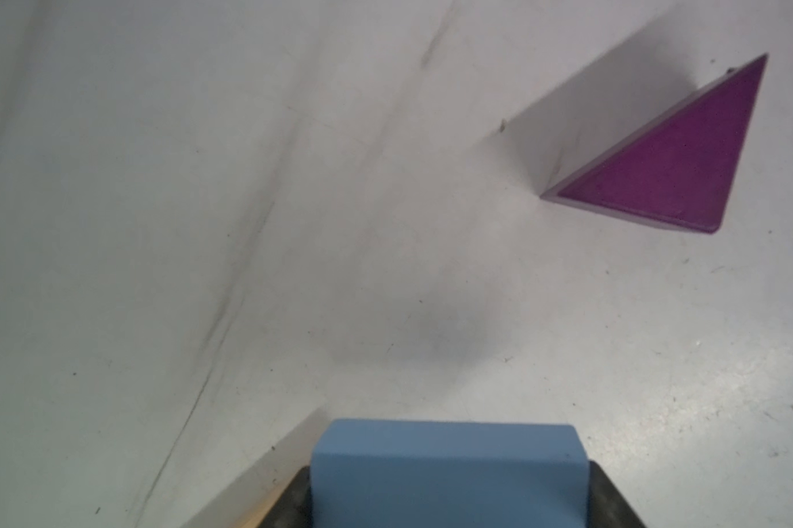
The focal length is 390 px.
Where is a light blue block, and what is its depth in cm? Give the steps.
Pixel: (438, 500)
Edge pixels: (312, 497), (586, 506)
Apparent span = √((586 - 312)² + (506 - 497)²) = 274 px
True span ≈ 5.5 cm
Distance from the camera = focal length · true span / apparent span = 390 · 5.5 / 274 = 7.8 cm
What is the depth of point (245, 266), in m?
0.127
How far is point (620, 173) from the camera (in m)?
0.092
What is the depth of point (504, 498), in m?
0.077
